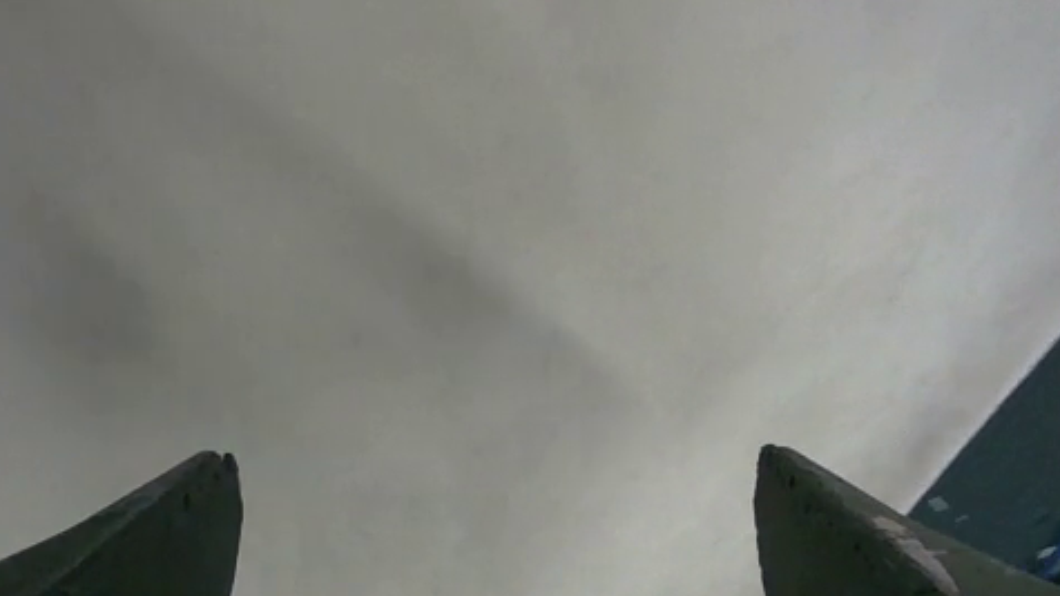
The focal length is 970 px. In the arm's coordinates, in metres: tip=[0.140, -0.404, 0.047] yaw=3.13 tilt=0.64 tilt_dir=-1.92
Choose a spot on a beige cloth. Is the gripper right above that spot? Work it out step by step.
Beige cloth: at (467, 161)
Spot straight below the gripper: (453, 406)
Gap right in the picture ~ 0.002 m
Gap up in the picture ~ 0.045 m
Picture right, in the arm's axes = (cos(yaw), sin(yaw)) = (cos(3.13), sin(3.13)) = (-1.000, 0.012)
Picture up, in the arm's axes = (-sin(yaw), cos(yaw)) = (-0.012, -1.000)
Move = gap right * picture right + gap up * picture up = 0.002 * (-1.000, 0.012) + 0.045 * (-0.012, -1.000) = (-0.003, -0.045) m
Goal = tip + move = (0.140, -0.404) + (-0.003, -0.045) = (0.137, -0.449) m
Length of the move = sqrt((-0.003)**2 + (-0.045)**2) = 0.045 m
Lined up (within 0.02 m)? 0.045 >= 0.02, so no
